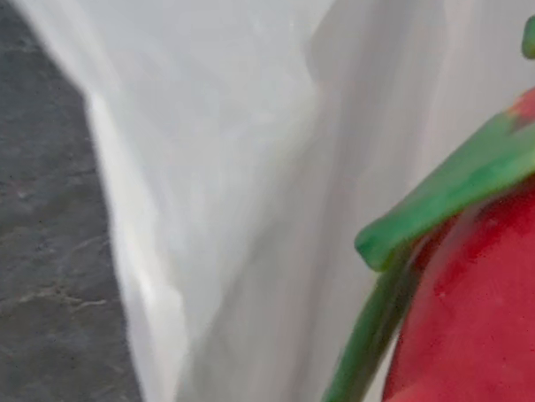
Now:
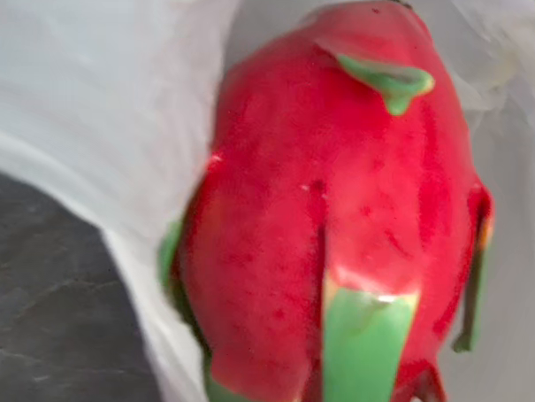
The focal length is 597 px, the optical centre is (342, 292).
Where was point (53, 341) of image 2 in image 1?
[11, 364]
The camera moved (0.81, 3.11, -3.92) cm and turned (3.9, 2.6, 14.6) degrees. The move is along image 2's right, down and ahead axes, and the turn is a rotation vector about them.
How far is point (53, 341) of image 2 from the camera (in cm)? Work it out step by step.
Same point in image 1: (11, 364)
Lens distortion: small
Without the rotation = (11, 364) rotated by (-3.9, -2.6, -14.6) degrees = (5, 496)
Shift in y = 496 − 341 = 155 px
Pixels from centre = 496 − 292 = 204 px
Depth = (focal length × move down − pixels from centre × move ahead) ÷ shift = (597 × 3.11 − 204 × (-3.92)) ÷ 155 = (1856.67 − (-799.68)) ÷ 155 = 2656.35 ÷ 155 = 17.1 cm
